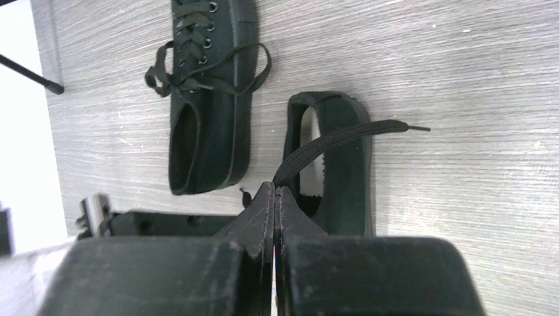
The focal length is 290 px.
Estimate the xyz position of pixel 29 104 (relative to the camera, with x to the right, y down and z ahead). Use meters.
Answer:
(-0.512, -0.111, 0.574)

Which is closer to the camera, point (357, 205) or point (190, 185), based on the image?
point (357, 205)

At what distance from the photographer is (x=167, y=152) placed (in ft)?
1.258

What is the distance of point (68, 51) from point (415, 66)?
546 mm

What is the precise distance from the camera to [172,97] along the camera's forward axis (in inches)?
11.19

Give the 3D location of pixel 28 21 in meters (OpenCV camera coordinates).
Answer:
(-0.480, -0.262, 0.538)

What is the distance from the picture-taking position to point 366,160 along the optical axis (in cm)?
22.6

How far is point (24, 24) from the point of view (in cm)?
54.7

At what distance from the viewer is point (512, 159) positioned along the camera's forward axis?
0.197 metres

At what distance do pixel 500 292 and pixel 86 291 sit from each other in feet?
0.898

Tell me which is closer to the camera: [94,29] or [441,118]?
[441,118]

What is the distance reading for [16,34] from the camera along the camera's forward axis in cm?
55.4

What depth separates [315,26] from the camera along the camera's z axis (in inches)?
10.07

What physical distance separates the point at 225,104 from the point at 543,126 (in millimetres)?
246

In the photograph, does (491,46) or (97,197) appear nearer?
(97,197)

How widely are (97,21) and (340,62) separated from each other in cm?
39.3

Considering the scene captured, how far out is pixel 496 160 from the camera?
0.202 meters

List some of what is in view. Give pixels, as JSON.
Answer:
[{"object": "flat lace strand", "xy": [343, 137]}]
